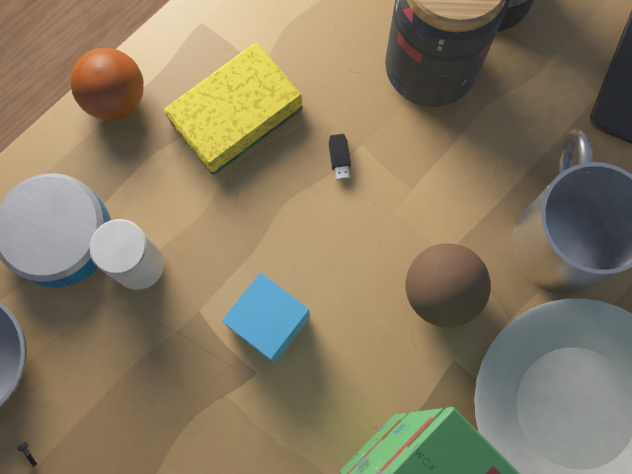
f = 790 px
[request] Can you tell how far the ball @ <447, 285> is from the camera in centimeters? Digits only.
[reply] 55.5
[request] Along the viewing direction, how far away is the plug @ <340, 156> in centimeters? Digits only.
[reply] 63.2
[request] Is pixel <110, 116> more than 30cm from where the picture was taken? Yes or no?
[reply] Yes.
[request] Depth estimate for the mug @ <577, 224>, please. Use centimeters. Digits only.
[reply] 62.4
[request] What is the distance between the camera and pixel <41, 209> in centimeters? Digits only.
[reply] 59.9
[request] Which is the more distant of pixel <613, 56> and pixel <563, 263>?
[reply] pixel <613, 56>
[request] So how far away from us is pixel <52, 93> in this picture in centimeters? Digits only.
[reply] 138.7
